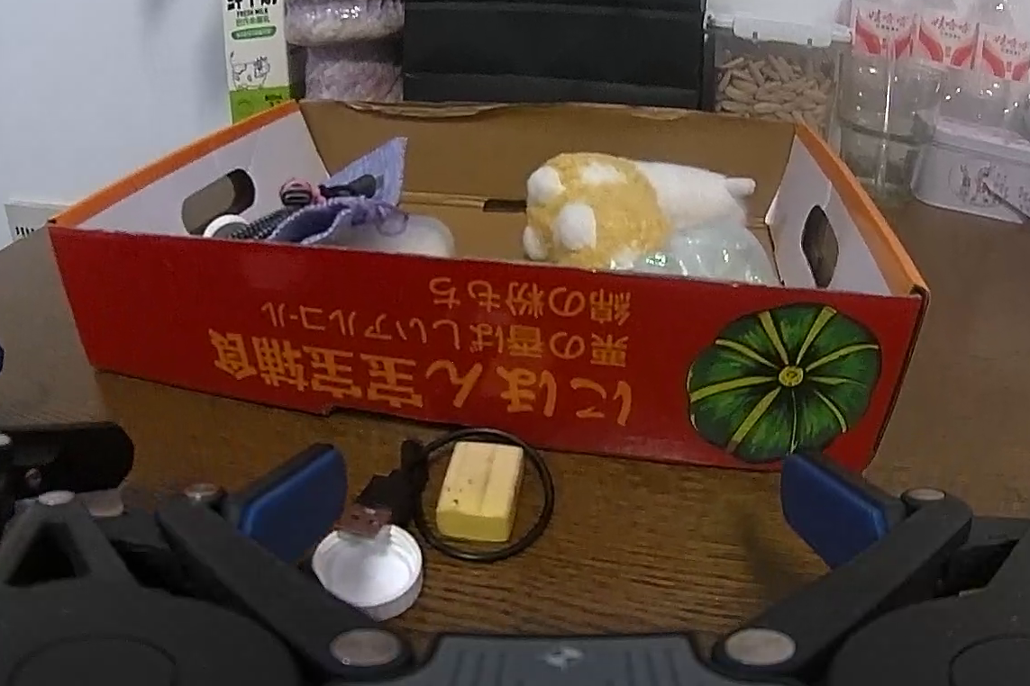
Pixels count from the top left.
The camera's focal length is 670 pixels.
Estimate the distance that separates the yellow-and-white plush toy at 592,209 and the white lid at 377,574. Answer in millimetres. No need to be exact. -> 175 millimeters
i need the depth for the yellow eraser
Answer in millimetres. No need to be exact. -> 196 millimeters
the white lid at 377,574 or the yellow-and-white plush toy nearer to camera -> the white lid
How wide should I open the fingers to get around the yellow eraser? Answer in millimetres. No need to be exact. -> 23 millimeters
